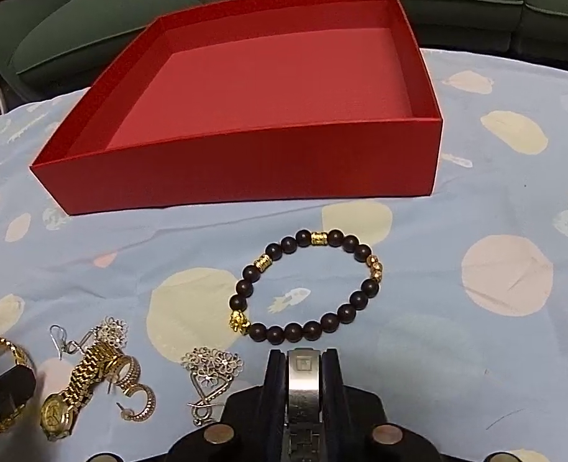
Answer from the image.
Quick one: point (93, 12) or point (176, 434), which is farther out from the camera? point (93, 12)
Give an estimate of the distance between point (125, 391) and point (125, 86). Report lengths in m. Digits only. 0.260
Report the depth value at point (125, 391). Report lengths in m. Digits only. 0.156
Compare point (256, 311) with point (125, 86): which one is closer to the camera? point (256, 311)
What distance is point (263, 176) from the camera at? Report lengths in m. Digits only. 0.196
